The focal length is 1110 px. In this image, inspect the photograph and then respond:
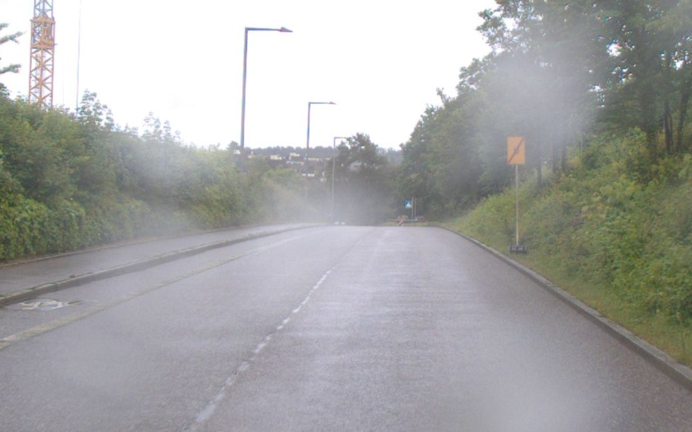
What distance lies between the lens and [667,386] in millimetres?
8534

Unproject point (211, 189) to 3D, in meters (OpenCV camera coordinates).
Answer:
(-5.08, -0.96, 42.37)

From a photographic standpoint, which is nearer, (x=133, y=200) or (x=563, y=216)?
(x=563, y=216)

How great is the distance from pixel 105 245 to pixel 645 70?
1245cm

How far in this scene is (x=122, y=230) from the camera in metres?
27.8

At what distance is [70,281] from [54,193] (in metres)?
4.96

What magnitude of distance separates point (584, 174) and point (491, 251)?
7.26 meters

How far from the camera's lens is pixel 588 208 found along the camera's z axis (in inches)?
856

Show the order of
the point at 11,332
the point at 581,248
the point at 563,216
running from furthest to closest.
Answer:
the point at 563,216 > the point at 581,248 > the point at 11,332

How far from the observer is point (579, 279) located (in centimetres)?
1643

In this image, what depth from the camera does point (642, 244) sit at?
624 inches

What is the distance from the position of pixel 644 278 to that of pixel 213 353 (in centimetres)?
561

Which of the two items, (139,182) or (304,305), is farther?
(139,182)

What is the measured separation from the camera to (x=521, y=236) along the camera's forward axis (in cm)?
2716

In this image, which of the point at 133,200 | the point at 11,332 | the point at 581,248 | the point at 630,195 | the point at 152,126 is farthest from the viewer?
the point at 152,126

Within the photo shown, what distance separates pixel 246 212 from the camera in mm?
46591

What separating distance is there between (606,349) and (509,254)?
14.7 m

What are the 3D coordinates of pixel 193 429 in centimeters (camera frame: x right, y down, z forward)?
(-94, 126, 694)

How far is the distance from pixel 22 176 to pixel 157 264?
3.23 metres

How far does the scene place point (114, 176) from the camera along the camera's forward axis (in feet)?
89.1

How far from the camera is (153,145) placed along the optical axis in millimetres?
33233

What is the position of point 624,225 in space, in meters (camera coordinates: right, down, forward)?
(4.42, 0.15, 17.31)

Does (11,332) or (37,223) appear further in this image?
(37,223)
